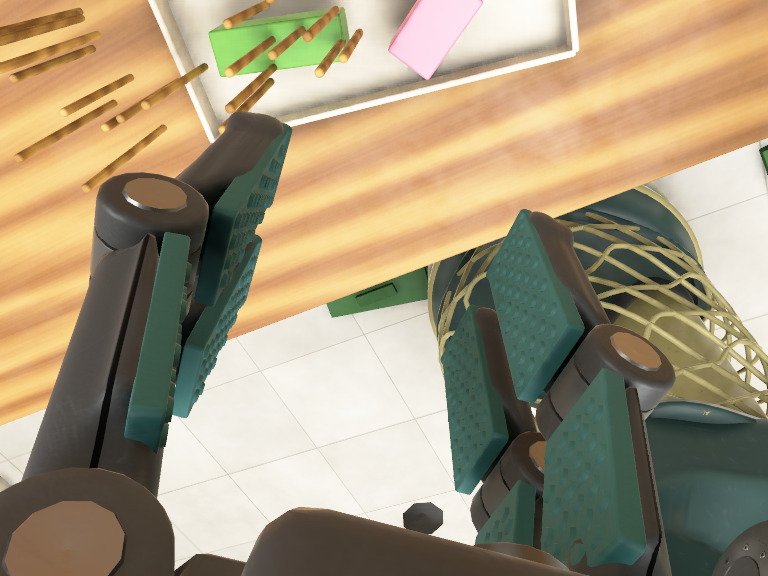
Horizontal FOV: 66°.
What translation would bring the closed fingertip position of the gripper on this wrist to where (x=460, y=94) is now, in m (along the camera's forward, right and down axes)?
(0.326, 0.063, -0.153)

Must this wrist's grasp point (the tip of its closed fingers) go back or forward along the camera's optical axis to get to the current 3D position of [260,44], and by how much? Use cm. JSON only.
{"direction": "forward", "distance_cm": 22.7}

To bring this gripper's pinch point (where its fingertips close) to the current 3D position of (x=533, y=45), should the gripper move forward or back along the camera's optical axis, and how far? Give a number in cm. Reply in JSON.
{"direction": "forward", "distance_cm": 29.4}

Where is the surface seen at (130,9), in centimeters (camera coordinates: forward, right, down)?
(44.6, -19.2, -21.1)

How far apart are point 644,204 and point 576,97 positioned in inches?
28.17

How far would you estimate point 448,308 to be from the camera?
112.3 cm

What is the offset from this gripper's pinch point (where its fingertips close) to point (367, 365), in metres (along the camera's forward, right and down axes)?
(1.435, -0.041, 0.206)

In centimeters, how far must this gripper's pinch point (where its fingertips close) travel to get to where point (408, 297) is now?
129.2

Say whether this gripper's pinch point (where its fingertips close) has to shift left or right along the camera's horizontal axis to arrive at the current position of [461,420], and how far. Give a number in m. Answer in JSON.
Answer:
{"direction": "right", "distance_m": 0.021}

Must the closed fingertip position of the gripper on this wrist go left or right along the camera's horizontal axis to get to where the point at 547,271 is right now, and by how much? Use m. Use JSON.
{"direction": "right", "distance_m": 0.035}

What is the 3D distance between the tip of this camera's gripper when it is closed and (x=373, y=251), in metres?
0.408

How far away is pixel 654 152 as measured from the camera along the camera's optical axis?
1.563 ft

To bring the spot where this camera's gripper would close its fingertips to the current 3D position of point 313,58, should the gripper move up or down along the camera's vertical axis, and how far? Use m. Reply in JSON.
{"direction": "up", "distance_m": 0.155}

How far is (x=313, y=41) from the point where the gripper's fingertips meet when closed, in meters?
0.305

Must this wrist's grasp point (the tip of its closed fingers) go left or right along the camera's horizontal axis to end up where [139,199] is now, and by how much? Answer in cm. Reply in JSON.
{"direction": "left", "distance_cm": 3.3}

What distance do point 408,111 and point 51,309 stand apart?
1.369 feet

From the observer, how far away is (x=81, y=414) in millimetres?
60

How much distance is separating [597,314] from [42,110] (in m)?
0.526

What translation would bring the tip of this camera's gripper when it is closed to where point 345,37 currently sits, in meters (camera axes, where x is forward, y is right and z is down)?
(0.261, -0.023, -0.170)

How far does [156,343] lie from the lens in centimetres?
6.6
